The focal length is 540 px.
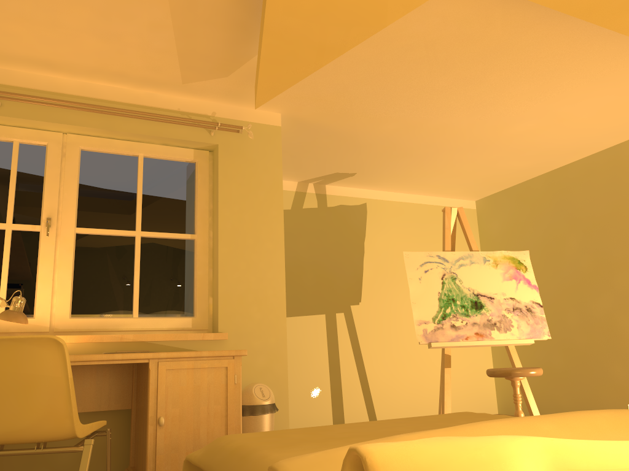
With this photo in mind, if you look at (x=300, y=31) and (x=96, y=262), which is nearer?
(x=300, y=31)

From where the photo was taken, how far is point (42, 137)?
3.34m

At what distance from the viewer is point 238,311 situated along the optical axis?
3485 mm

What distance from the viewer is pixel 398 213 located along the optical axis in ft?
19.4

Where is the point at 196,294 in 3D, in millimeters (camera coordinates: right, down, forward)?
(-761, 384, 3525)

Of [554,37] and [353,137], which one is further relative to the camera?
[353,137]

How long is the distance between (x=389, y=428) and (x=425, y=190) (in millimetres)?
4376

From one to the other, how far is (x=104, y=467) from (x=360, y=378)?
2814 millimetres

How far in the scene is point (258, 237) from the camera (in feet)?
12.0

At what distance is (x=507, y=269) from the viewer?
427 cm

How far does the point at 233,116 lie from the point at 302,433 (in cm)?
253

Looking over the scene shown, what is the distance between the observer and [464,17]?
2891 millimetres

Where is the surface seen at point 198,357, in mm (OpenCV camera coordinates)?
(-562, 588, 2629)

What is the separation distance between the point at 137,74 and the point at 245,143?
2.70ft

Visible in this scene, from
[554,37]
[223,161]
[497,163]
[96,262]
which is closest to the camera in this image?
[554,37]

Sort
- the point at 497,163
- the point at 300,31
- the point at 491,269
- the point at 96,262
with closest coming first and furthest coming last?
the point at 300,31 → the point at 96,262 → the point at 491,269 → the point at 497,163

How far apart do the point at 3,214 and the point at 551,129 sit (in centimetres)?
399

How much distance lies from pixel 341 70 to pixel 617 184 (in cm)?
291

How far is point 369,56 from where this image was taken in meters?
3.23

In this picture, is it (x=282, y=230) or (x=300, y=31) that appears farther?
(x=282, y=230)

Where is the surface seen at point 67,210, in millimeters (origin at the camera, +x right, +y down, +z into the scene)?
(-1500, -151, 3305)

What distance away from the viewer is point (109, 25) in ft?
9.32

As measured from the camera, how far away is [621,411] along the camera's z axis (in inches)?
60.5
